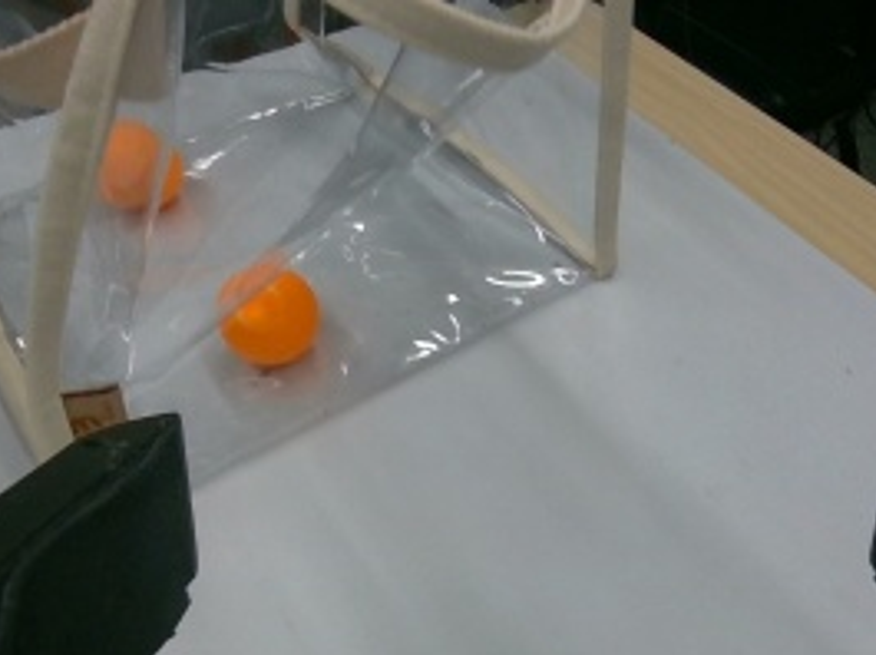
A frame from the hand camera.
check: width of the orange ball near x=269, y=322 < 8 cm?

Yes

checking depth order, the small brown label near x=94, y=408 or the orange ball near x=269, y=322 nearer the camera? Tell me briefly.

Closer: the small brown label

Checking: how far is the bag from my camera right now? Tell me briefly.

36.9 cm, roughly.

